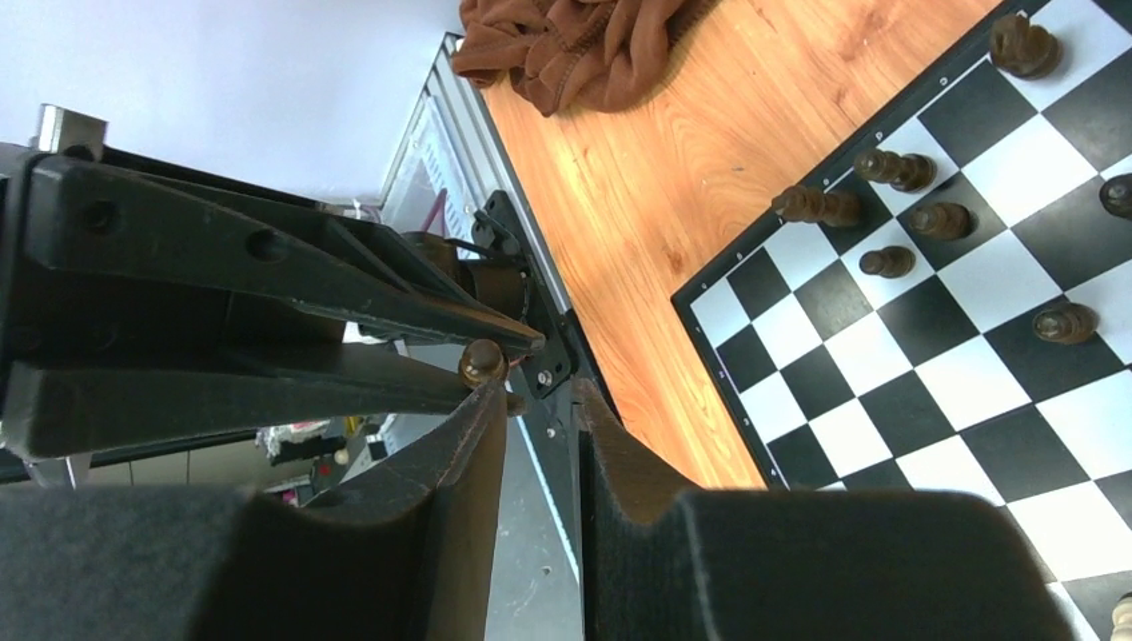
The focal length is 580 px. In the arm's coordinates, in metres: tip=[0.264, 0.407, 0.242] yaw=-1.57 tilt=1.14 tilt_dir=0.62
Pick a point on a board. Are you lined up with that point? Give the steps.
Board: at (893, 383)
Going straight down, the gripper lands at: (879, 349)
Offset right in the image ≈ 0.007 m
Offset up in the image ≈ -0.016 m
Image right, in the arm's axes = (cos(yaw), sin(yaw)) = (cos(-1.57), sin(-1.57)) = (0.001, -1.000)
Image up, in the arm's axes = (-sin(yaw), cos(yaw)) = (1.000, 0.001)
Move = offset right × image right + offset up × image up = 0.007 × (0.001, -1.000) + (-0.016) × (1.000, 0.001) = (-0.016, -0.007) m
New position = tip + move = (0.264, 0.407) + (-0.016, -0.007) = (0.248, 0.400) m
Distance to move = √((-0.016)² + (-0.007)²) = 0.017 m
Lined up (within 0.02 m)? 0.017 < 0.02, so yes
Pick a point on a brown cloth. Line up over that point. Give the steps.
Brown cloth: at (584, 50)
Going straight down, the gripper lands at: (879, 349)
Offset right in the image ≈ -0.187 m
Offset up in the image ≈ 0.197 m
Image right, in the arm's axes = (cos(yaw), sin(yaw)) = (cos(-1.57), sin(-1.57)) = (0.001, -1.000)
Image up, in the arm's axes = (-sin(yaw), cos(yaw)) = (1.000, 0.001)
Move = offset right × image right + offset up × image up = -0.187 × (0.001, -1.000) + 0.197 × (1.000, 0.001) = (0.197, 0.187) m
New position = tip + move = (0.264, 0.407) + (0.197, 0.187) = (0.461, 0.594) m
Distance to move = √(0.197² + 0.187²) = 0.272 m
Lined up before moving (within 0.02 m)? 0.272 ≥ 0.02, so no
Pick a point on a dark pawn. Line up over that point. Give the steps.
Dark pawn: at (889, 263)
Going straight down, the gripper lands at: (879, 349)
Offset right in the image ≈ 0.012 m
Offset up in the image ≈ 0.040 m
Image right, in the arm's axes = (cos(yaw), sin(yaw)) = (cos(-1.57), sin(-1.57)) = (0.001, -1.000)
Image up, in the arm's axes = (-sin(yaw), cos(yaw)) = (1.000, 0.001)
Move = offset right × image right + offset up × image up = 0.012 × (0.001, -1.000) + 0.040 × (1.000, 0.001) = (0.040, -0.012) m
New position = tip + move = (0.264, 0.407) + (0.040, -0.012) = (0.304, 0.395) m
Distance to move = √(0.040² + (-0.012)²) = 0.042 m
Lined up before moving (within 0.02 m)? 0.042 ≥ 0.02, so no
